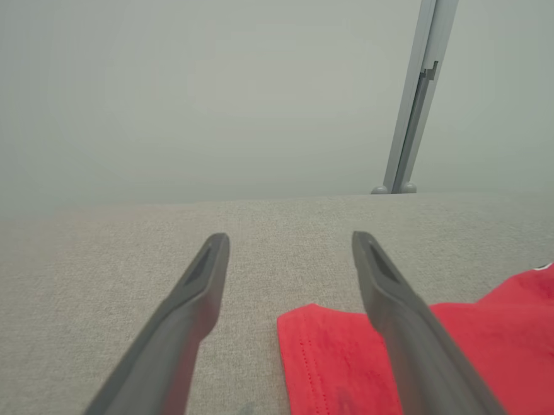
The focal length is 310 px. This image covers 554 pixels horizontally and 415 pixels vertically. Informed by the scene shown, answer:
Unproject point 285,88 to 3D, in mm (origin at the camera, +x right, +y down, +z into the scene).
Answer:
(17, -218, 572)

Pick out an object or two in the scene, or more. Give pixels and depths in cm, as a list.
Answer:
- grey post (418, 86): 61.2 cm
- pale wall (144, 74): 53.2 cm

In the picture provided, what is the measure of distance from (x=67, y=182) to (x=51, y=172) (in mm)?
30

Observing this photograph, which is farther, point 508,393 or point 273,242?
point 273,242

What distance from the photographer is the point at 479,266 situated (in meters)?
0.252

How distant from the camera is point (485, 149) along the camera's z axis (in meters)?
0.688

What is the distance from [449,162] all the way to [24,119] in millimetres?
848

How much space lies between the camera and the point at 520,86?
2.030 ft

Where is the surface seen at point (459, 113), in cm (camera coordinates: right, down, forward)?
(39.4, -20.4, 64.1)

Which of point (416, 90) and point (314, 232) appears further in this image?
point (416, 90)

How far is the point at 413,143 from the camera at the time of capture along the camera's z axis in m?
0.670

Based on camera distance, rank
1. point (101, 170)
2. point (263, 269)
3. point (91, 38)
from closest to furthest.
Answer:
point (263, 269) < point (91, 38) < point (101, 170)

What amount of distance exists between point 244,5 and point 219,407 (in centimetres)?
55.0

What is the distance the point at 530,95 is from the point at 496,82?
0.316ft

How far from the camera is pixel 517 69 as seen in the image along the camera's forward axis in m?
0.601

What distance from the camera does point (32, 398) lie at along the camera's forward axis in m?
0.165

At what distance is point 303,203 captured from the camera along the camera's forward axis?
0.367m

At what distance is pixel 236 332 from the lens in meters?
0.199
